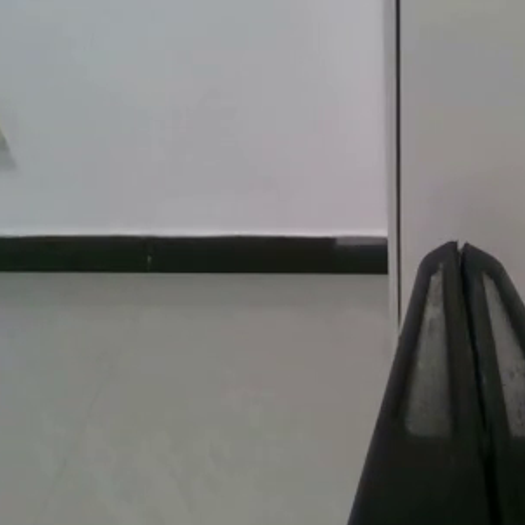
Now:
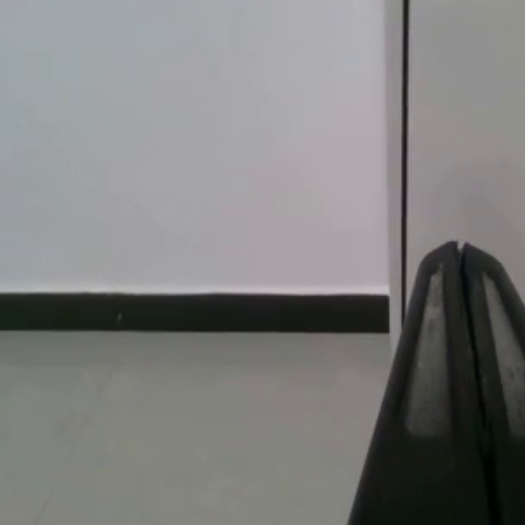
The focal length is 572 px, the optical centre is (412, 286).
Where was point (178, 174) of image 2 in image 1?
[205, 124]
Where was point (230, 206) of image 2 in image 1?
[249, 152]
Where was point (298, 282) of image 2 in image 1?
[307, 224]
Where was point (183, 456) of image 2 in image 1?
[209, 370]
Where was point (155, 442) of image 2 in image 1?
[185, 359]
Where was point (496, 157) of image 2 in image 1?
[468, 71]
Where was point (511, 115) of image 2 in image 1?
[479, 37]
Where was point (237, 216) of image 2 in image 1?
[255, 162]
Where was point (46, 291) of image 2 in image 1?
[85, 234]
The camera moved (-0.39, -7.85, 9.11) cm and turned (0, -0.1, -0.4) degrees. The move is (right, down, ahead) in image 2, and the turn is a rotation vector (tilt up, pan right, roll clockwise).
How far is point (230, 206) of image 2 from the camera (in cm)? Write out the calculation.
Same point in image 1: (249, 152)
Lens distortion: small
With the camera's turn undone = (249, 152) rotated by (0, 0.1, 0.4) degrees = (251, 151)
Disparity in y = 151 - 206 = -55 px
Pixels from centre = 151 - 286 = -135 px
Depth = (focal length * move down - pixels from centre * move ahead) / disparity = (572 * (-7.85) - (-135) * 9.11) / (-55) = (-4490.2 - (-1229.85)) / (-55) = -3260.35 / (-55) = 59.3 cm
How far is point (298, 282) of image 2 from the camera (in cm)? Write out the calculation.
Same point in image 1: (307, 224)
Lens distortion: small
With the camera's turn undone = (307, 224) rotated by (0, 0.1, 0.4) degrees = (308, 223)
Disparity in y = 223 - 282 = -59 px
Pixels from centre = 223 - 286 = -63 px
Depth = (focal length * move down - pixels from centre * move ahead) / disparity = (572 * (-7.85) - (-63) * 9.11) / (-59) = (-4490.2 - (-573.93)) / (-59) = -3916.27 / (-59) = 66.4 cm
